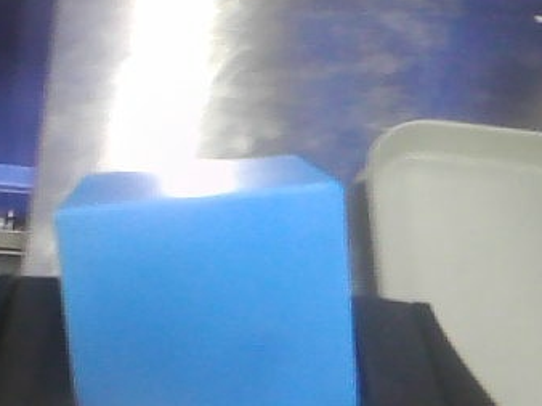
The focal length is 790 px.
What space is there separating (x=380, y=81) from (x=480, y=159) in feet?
0.201

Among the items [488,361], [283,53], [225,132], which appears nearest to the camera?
[488,361]

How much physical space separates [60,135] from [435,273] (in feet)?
0.565

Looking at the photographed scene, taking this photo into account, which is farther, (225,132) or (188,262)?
(225,132)

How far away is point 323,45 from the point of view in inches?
15.73

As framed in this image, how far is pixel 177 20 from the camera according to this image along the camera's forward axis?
1.265ft

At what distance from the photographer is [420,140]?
0.369 metres

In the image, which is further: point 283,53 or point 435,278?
point 283,53

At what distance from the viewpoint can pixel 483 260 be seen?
352mm

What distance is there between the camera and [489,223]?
1.187 ft

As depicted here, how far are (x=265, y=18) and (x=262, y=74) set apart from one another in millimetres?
36

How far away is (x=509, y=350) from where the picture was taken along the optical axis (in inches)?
13.19

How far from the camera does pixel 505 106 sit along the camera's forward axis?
16.03 inches

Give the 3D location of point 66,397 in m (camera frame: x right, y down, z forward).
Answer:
(-0.025, 0.023, 0.095)

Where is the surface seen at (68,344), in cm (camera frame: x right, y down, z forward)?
(-2.6, 1.8, 10.1)

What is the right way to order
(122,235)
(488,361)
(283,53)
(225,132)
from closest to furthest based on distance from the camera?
(122,235)
(488,361)
(225,132)
(283,53)

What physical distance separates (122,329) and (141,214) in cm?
1.4

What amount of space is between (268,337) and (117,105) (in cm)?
27.5

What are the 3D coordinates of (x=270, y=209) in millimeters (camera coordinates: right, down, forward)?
(0, 1, 92)

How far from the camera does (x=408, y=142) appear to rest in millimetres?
367

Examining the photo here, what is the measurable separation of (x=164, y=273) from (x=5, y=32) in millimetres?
990

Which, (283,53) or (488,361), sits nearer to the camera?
(488,361)

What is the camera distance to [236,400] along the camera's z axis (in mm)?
98
